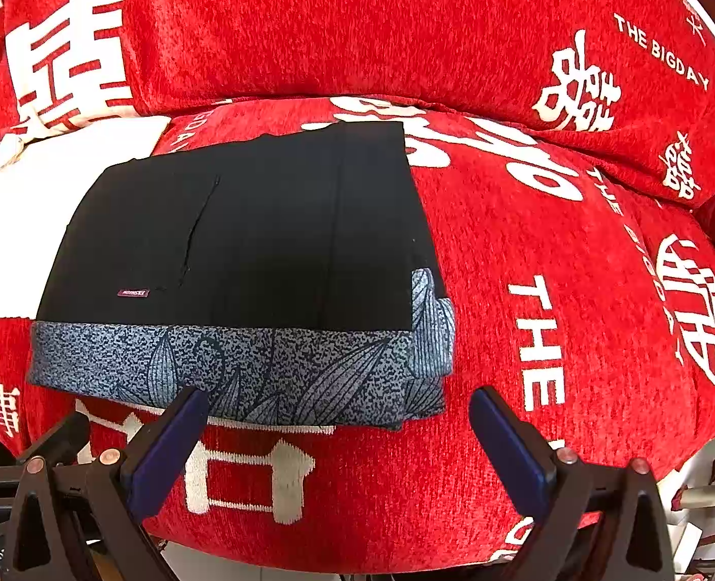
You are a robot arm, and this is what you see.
Q: How far do you reckon the surface at <207, 544> is from the surface at <403, 487>?
A: 13.3 cm
Q: Which one is more in the foreground, the surface at <207, 544> or the surface at <98, 400>?
A: The surface at <207, 544>
Q: How far back from the lens is the surface at <376, 110>?
A: 38.6 cm
Q: I'd like the distance from the camera to the surface at <325, 456>.
A: 16.6 cm
Q: The surface at <403, 487> or the surface at <364, 116>, farther from camera?
A: The surface at <364, 116>
Q: Find the depth of the surface at <273, 510>.
A: 14.8 cm
Q: What's the distance between the surface at <273, 510> and the surface at <364, 116>?
A: 42.5 cm
